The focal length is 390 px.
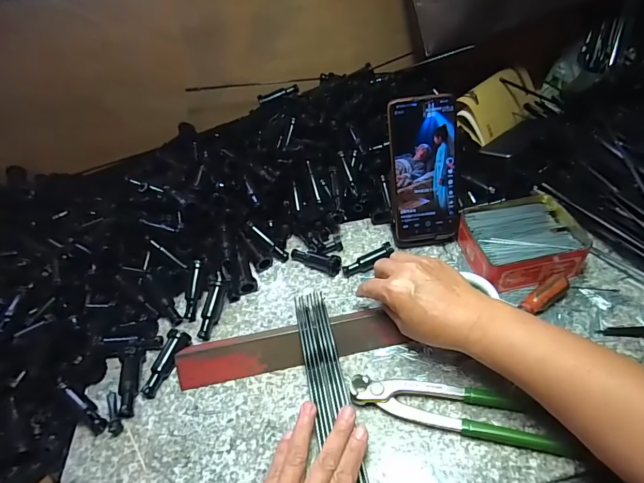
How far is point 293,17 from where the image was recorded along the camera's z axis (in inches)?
23.82

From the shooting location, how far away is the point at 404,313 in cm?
34.6

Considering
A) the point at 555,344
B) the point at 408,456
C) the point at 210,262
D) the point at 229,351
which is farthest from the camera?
the point at 210,262

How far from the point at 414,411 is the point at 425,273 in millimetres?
126

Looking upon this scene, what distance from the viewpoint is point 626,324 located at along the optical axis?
382mm

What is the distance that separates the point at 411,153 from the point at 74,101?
564 millimetres

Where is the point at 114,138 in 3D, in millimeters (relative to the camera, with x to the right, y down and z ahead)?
(-356, -178, 719)

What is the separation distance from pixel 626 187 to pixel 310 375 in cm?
42.5

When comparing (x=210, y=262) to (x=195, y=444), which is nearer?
(x=195, y=444)

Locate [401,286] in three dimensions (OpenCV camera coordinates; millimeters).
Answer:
(72, 40, 347)

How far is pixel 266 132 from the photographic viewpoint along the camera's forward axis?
643 millimetres

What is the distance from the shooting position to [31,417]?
1.387ft

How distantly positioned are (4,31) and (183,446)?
619 millimetres

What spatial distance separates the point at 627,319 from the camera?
0.386 metres

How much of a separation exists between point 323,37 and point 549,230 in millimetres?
447

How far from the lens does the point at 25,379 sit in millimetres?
435

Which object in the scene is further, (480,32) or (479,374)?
(480,32)

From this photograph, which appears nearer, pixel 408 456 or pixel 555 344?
pixel 555 344

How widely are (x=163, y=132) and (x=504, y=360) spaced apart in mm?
651

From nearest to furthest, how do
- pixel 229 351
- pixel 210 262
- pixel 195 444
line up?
pixel 195 444, pixel 229 351, pixel 210 262

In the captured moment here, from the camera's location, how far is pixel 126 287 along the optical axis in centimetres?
47.7

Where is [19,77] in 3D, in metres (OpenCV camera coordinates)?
(-0.454, -0.249, 0.645)

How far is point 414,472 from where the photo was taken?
0.321 metres
